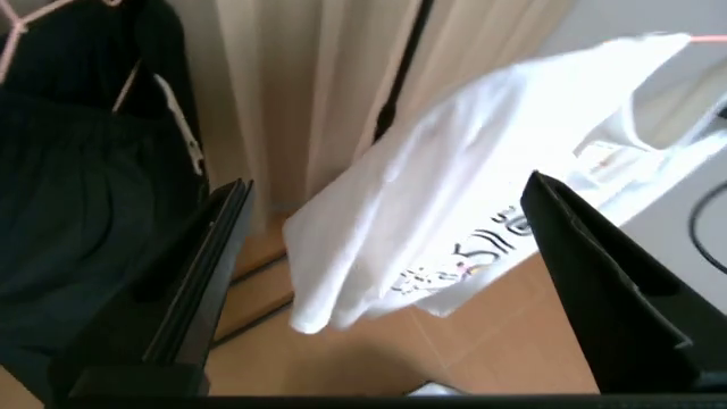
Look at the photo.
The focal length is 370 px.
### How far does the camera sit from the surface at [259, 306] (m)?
1.281 m.

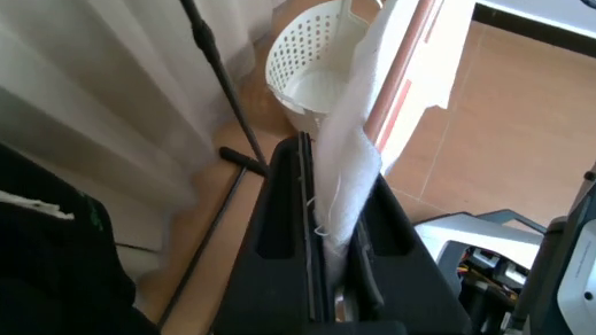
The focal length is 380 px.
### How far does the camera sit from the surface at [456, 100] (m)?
1.434 m.

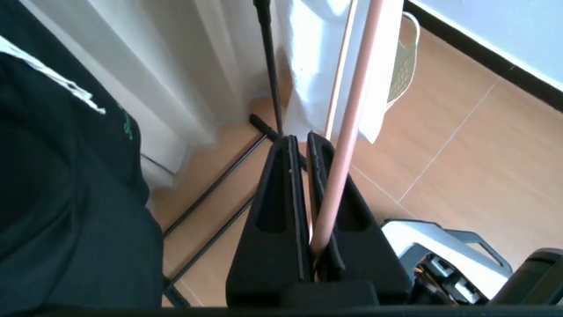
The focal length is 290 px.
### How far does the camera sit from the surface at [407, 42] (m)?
1.364 m.

